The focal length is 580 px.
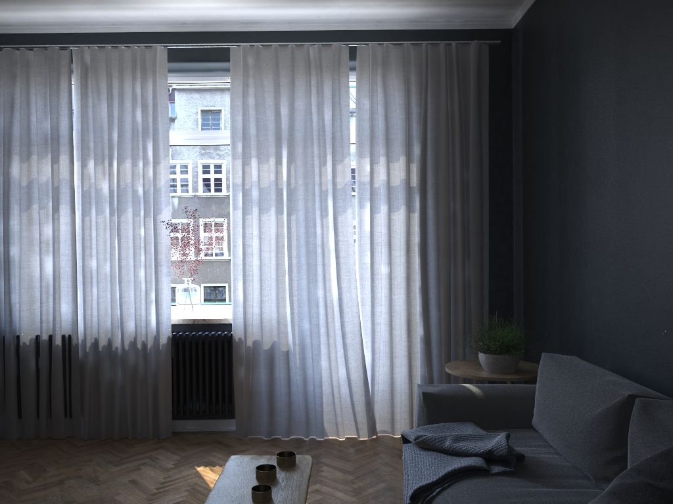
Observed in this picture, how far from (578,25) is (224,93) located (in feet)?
8.40

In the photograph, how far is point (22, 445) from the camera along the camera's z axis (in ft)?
13.2

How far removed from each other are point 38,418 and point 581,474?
11.9ft

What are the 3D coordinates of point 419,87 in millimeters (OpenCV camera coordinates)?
(588, -1230, 4120)

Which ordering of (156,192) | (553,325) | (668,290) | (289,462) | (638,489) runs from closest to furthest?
(638,489), (289,462), (668,290), (553,325), (156,192)

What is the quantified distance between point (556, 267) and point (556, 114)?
915 mm

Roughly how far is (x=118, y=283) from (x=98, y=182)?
722 millimetres

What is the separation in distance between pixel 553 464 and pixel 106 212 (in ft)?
10.7

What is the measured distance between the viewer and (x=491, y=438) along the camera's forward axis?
254cm

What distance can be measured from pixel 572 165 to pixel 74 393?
11.8 feet

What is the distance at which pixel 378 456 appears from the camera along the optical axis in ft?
12.2

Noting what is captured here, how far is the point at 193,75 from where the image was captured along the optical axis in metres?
4.48

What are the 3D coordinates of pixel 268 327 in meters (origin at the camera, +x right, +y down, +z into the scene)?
(-0.48, 0.46, 4.10)

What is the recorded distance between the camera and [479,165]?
161 inches

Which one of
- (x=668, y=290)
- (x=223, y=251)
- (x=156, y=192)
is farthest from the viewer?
(x=223, y=251)

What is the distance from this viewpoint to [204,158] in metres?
4.51

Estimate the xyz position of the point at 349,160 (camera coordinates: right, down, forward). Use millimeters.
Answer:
(91, -716, 4132)

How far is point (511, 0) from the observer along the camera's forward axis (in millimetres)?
3932

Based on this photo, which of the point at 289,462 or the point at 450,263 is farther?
the point at 450,263

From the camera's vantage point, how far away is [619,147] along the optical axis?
272 cm

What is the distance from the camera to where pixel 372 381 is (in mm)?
4104

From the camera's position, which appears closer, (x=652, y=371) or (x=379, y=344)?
(x=652, y=371)

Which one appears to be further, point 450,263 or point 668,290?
point 450,263
